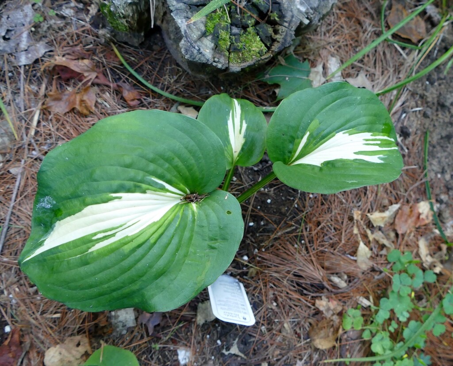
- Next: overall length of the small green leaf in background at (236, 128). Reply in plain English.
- The longest visible dimension of the small green leaf in background at (236, 128) is 0.090 m.
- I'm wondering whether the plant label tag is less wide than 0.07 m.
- Yes.
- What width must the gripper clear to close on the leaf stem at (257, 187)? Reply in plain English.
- Width-wise, the leaf stem at (257, 187) comes in at 0.008 m.
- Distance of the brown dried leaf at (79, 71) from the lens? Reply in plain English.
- By my estimate, the brown dried leaf at (79, 71) is 0.456 m from the camera.
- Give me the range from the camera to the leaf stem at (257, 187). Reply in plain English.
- The leaf stem at (257, 187) lies at roughly 0.439 m from the camera.
